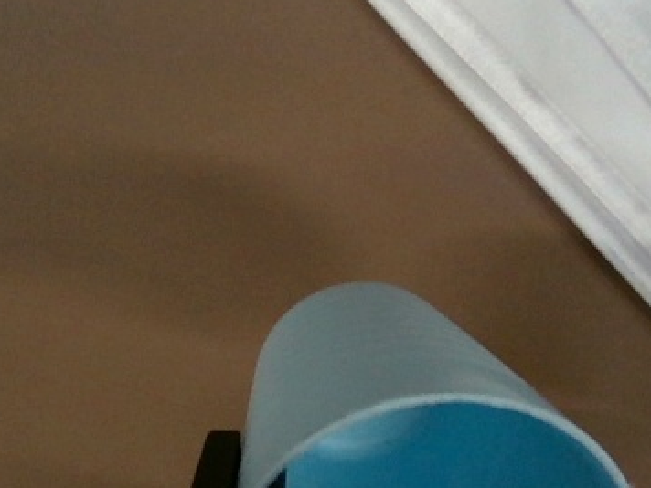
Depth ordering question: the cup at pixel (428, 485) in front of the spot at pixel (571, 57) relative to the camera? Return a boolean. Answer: True
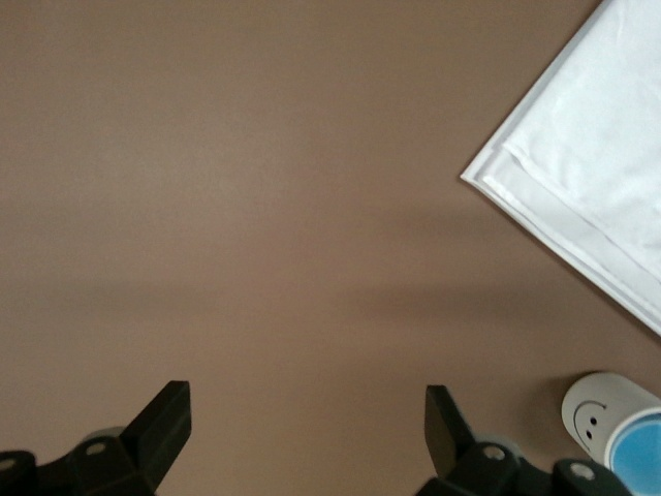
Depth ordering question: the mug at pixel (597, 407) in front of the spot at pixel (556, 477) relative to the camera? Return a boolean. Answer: False
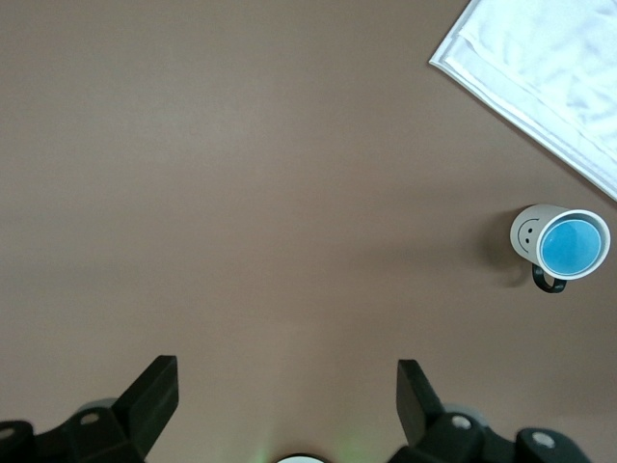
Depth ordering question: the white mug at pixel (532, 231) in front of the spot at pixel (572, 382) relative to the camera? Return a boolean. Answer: True
